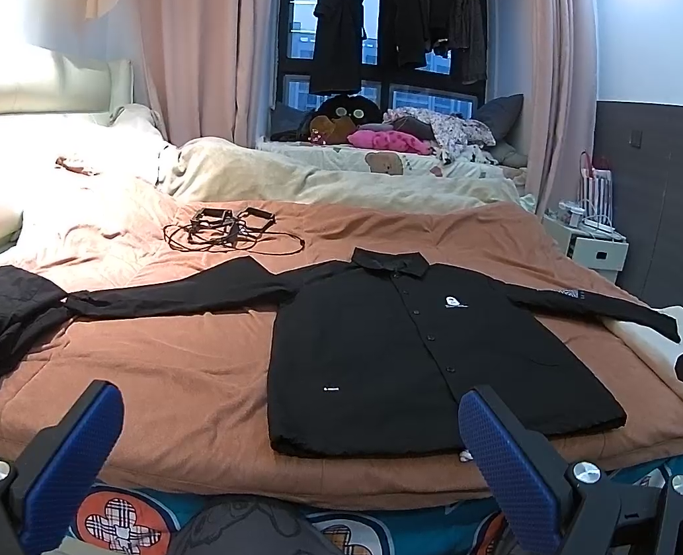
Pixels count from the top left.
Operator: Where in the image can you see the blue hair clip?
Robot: This image doesn't seem to have a blue hair clip in it.
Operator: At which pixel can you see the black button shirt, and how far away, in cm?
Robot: (422, 351), 61.7 centimetres
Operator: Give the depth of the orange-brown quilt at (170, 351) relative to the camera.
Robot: 55.1 centimetres, roughly.
